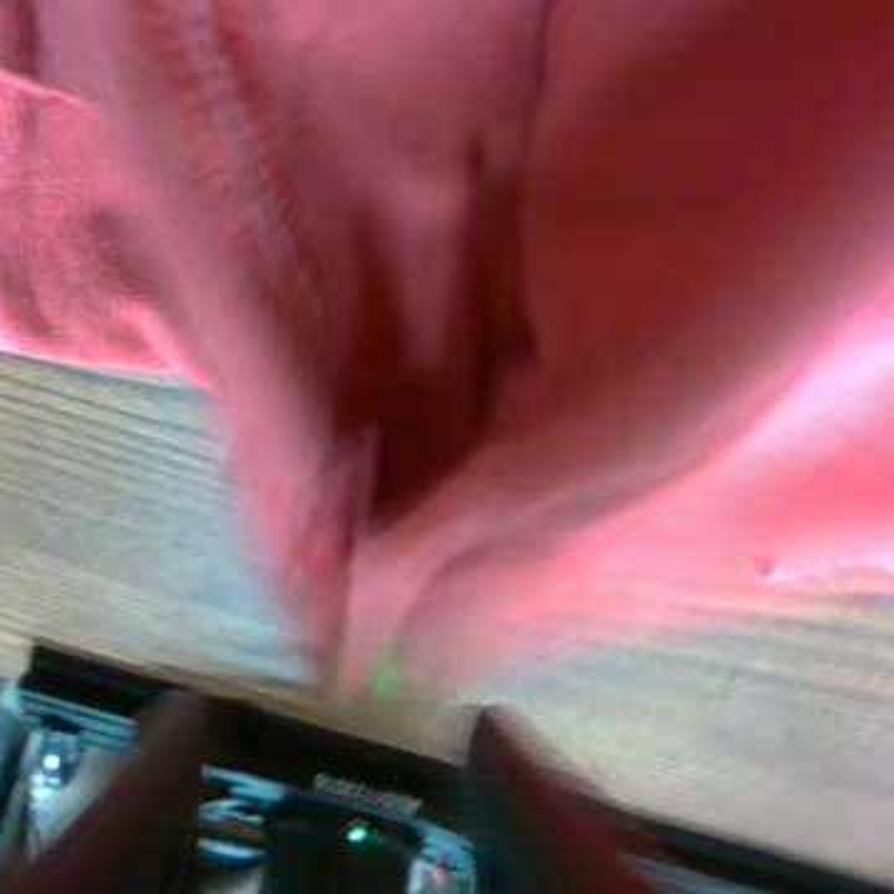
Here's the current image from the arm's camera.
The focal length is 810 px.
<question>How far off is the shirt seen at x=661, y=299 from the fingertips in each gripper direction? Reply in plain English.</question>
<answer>Move the gripper 5.4 cm right, 3.6 cm up and 6.0 cm forward.</answer>
